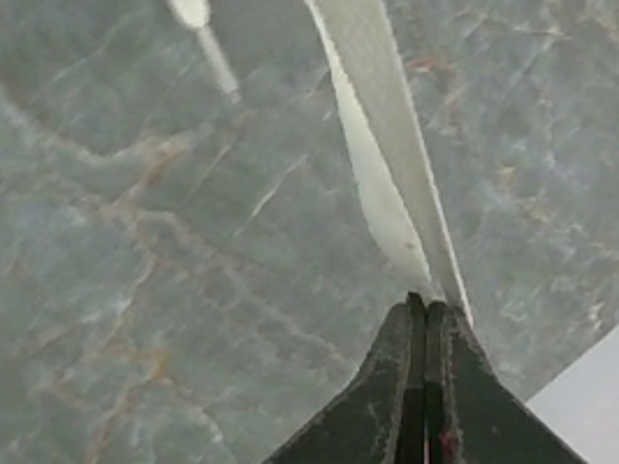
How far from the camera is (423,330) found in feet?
0.41

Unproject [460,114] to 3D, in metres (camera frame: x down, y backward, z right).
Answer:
(-0.038, -0.287, 0.049)

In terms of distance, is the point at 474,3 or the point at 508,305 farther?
the point at 508,305

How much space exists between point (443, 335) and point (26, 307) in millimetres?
154

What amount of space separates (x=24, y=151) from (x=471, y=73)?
13.4cm

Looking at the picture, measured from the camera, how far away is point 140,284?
0.26m

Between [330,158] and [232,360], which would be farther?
[232,360]

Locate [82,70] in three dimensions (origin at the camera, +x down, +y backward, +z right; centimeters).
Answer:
(-3.7, -21.4, -5.1)

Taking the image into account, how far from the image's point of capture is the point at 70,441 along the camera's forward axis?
282 mm

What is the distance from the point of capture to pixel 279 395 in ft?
1.06

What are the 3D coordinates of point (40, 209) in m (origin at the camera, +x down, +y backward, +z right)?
(-0.006, -0.231, -0.064)

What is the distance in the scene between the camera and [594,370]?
0.44m

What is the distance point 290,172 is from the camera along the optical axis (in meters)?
0.27

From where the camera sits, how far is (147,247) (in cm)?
25.4

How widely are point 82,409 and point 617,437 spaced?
0.27 metres

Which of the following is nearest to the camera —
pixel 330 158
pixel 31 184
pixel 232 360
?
pixel 31 184

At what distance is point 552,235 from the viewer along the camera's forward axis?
357mm

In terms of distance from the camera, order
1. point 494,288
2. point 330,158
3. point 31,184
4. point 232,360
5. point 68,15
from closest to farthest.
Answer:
point 68,15 < point 31,184 < point 330,158 < point 232,360 < point 494,288

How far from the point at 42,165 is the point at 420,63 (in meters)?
0.11

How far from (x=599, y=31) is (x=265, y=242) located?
0.442ft

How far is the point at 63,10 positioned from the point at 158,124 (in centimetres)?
3.9

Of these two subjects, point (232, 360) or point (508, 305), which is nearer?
point (232, 360)

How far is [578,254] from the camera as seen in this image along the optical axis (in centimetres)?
37.5
